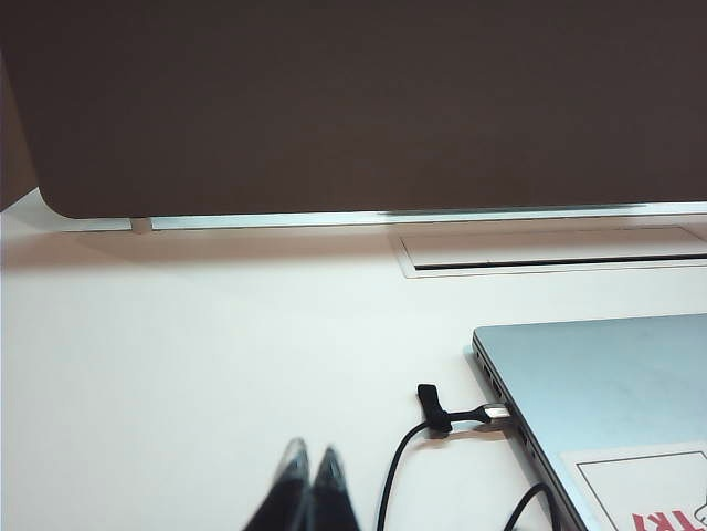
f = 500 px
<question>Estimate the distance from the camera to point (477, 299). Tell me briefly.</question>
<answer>48.4 centimetres or so.</answer>
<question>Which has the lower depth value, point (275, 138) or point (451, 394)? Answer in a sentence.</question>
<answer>I'd say point (451, 394).</answer>
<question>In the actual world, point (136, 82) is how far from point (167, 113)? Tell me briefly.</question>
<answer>Somewhere around 4.1 centimetres.</answer>
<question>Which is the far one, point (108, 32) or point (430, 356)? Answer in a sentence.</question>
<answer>Point (108, 32) is more distant.</answer>
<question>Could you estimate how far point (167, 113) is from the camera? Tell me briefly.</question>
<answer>55.3 centimetres, roughly.</answer>
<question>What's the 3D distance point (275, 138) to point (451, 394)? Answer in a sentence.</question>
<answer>I'd say 36.3 centimetres.</answer>
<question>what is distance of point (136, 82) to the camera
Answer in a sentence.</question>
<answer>I'd estimate 53.4 centimetres.</answer>
